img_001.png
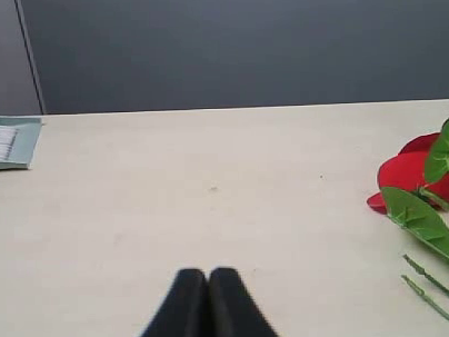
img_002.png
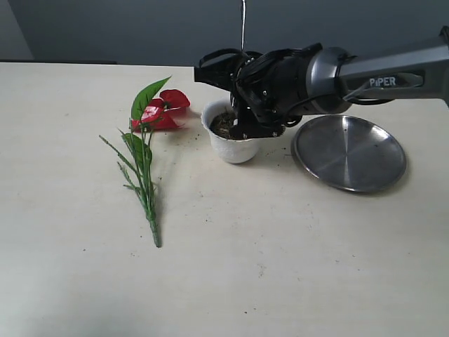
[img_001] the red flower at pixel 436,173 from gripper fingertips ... 375 mm
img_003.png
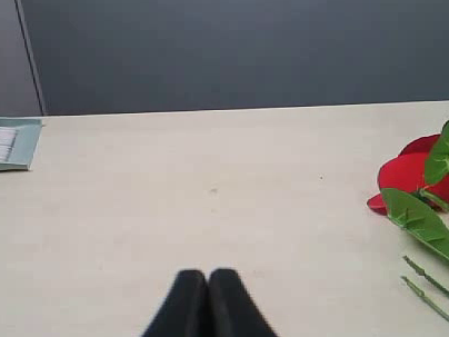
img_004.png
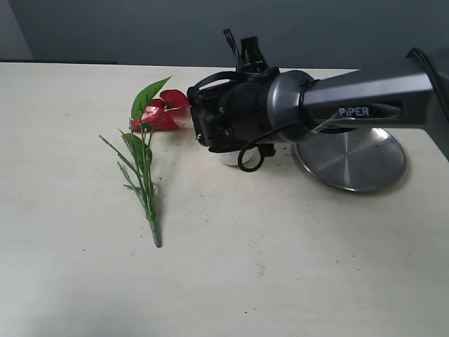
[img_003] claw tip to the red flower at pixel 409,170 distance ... 388 mm
